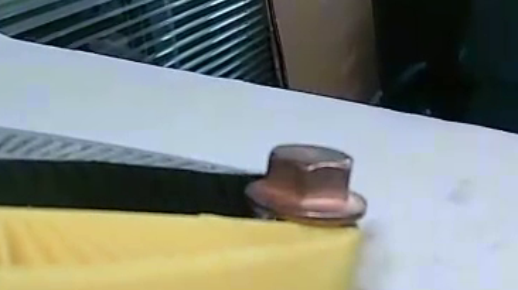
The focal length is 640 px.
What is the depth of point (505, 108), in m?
0.60
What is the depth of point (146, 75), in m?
0.64
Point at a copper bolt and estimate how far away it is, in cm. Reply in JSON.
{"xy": [303, 187], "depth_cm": 11.5}
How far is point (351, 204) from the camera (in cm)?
11.5
